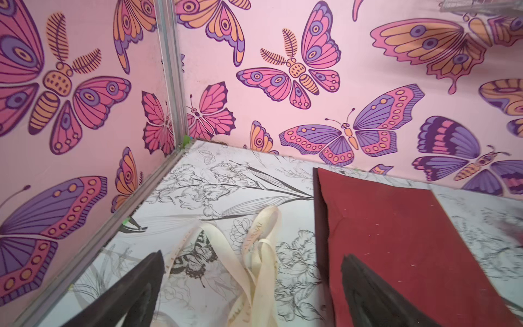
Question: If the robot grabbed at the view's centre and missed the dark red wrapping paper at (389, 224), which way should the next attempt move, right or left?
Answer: Right.

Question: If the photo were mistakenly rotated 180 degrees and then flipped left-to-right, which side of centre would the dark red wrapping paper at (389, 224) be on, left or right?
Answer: Right.

